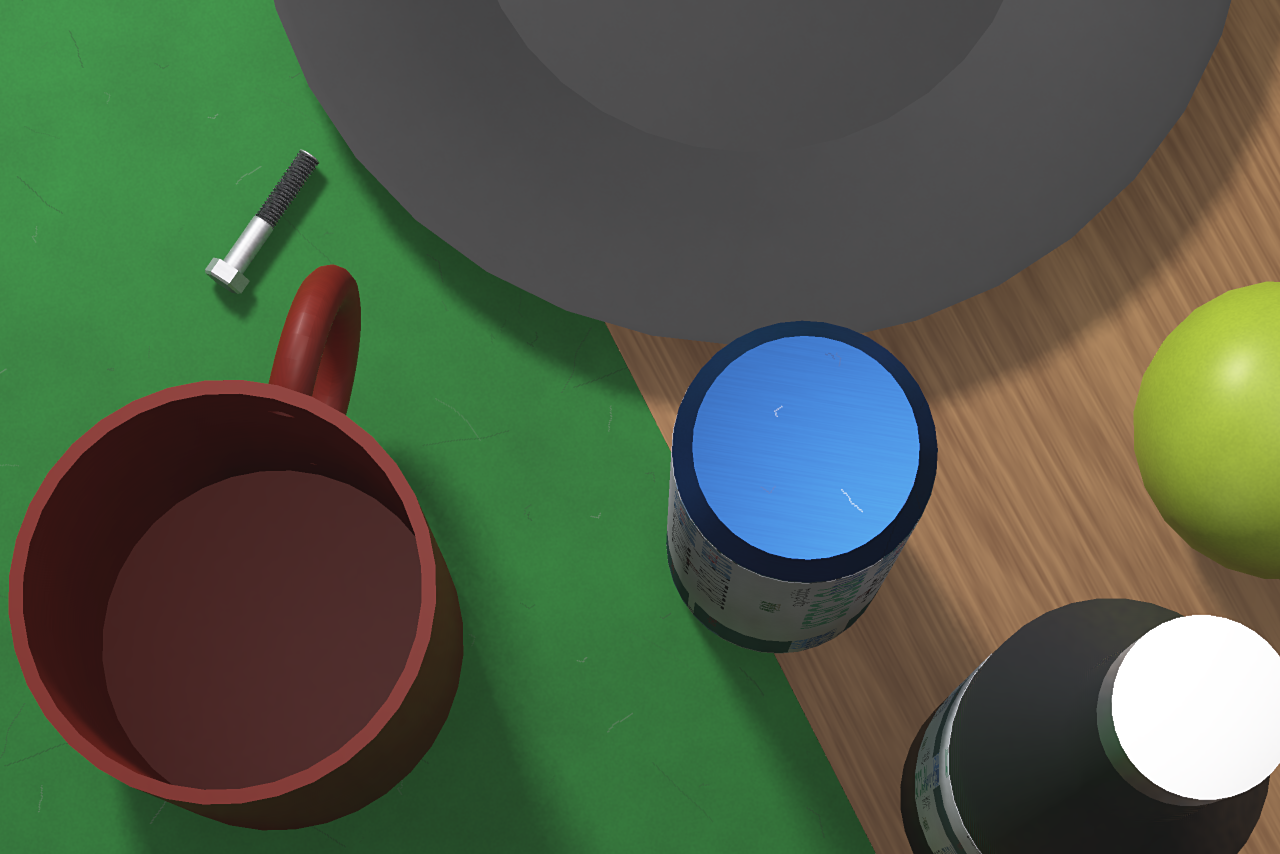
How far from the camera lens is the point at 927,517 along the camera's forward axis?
0.730 metres

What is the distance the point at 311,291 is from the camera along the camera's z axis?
0.658m

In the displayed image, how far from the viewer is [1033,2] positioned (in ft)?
2.453

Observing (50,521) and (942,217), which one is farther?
(942,217)

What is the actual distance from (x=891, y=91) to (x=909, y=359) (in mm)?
67

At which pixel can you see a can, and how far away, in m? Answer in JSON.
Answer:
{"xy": [795, 483], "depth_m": 0.596}

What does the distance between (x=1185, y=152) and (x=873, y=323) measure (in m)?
0.094

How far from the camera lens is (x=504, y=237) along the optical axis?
72.6cm

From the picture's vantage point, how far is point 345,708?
718 millimetres

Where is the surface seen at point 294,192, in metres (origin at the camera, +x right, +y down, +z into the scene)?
(-0.085, -0.058, 0.740)

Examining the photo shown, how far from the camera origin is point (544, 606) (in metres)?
0.727

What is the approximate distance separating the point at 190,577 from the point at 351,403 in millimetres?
57

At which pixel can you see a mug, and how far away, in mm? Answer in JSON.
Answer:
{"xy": [241, 591], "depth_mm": 724}

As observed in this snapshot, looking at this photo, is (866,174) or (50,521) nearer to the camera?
(50,521)

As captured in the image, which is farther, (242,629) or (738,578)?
(242,629)

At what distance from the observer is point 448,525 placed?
28.77 inches

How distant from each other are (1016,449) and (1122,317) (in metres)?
0.042

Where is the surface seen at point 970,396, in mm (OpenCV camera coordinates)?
(81, -7, 736)

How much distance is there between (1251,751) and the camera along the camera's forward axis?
0.489 metres
